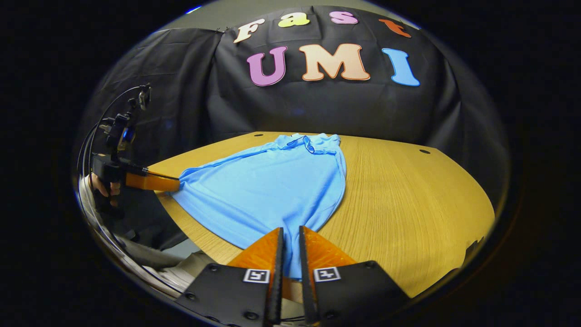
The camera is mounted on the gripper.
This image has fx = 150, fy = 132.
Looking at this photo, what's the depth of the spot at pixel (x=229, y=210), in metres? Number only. 0.189
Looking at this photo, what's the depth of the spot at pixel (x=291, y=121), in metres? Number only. 0.806
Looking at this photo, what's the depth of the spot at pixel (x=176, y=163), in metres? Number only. 0.412
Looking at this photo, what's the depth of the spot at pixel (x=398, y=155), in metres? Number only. 0.403
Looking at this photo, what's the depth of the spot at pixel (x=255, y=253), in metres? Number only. 0.090
